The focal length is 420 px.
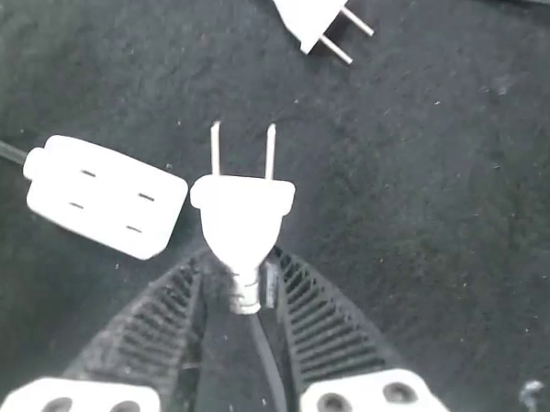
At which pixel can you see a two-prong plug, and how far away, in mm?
(242,205), 100 mm

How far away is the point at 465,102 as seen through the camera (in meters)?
0.163

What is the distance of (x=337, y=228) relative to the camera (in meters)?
0.163

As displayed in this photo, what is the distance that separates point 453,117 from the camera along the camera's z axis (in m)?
0.163

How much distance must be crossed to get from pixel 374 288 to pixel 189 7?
0.128 metres

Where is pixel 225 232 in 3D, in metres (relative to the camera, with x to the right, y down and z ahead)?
(-0.012, 0.007, 0.102)

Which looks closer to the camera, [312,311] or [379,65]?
[312,311]

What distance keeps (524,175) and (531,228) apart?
0.070ft

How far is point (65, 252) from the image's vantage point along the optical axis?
15.7cm

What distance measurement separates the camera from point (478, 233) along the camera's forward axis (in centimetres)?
16.7

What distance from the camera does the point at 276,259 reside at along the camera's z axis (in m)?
0.115

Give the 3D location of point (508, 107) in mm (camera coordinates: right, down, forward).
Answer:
(90, -38, 164)

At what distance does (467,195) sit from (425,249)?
1.04 inches

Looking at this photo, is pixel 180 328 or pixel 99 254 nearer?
pixel 180 328

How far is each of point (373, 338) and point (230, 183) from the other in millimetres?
47

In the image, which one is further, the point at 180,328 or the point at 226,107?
the point at 226,107

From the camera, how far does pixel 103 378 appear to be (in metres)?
0.072

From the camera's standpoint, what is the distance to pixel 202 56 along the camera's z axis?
0.156 m
